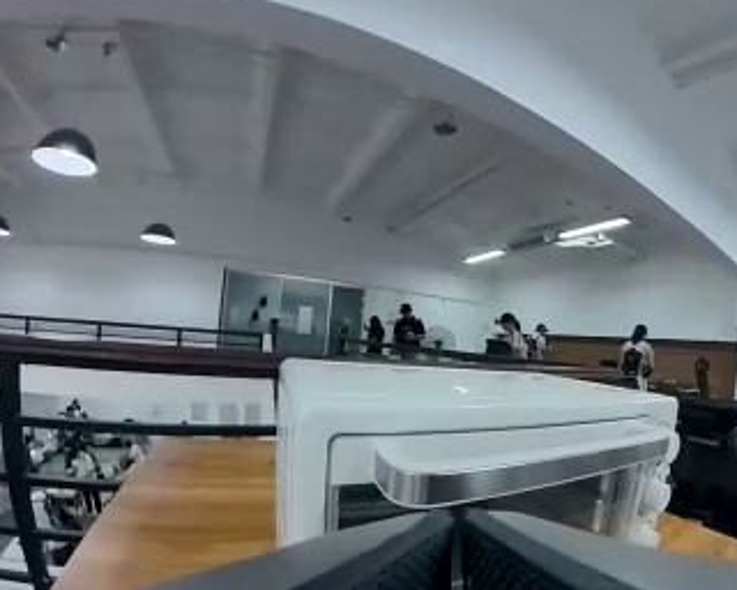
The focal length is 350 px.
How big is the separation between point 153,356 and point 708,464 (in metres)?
1.595

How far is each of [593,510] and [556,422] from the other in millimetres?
184

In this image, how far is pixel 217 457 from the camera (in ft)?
2.467

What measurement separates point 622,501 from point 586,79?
2163 mm

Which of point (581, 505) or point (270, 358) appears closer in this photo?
point (581, 505)

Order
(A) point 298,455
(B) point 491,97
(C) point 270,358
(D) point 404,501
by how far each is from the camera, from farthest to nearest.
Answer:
(B) point 491,97
(C) point 270,358
(A) point 298,455
(D) point 404,501

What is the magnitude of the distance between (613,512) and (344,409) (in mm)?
343

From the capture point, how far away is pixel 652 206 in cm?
189.7

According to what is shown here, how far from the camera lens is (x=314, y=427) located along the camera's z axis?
19.0cm

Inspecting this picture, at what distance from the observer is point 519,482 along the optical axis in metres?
0.171

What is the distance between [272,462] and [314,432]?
0.664m

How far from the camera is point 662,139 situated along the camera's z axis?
1.831 meters

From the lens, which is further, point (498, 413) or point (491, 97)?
point (491, 97)

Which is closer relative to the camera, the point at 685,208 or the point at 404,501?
the point at 404,501

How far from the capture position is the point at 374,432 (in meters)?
0.203

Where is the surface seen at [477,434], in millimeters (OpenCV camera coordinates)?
(74, 97, 220)

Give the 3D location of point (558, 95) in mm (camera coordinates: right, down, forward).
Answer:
(900, -1049, 1495)

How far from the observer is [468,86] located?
1.388 m

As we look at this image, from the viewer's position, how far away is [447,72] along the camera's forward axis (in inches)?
52.68

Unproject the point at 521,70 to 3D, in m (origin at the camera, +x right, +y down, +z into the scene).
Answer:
(0.665, -1.093, 1.423)

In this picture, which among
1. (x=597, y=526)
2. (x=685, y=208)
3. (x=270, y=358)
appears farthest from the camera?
(x=685, y=208)

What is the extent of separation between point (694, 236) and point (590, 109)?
63.71 inches

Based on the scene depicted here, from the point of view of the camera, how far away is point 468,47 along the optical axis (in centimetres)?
133.2
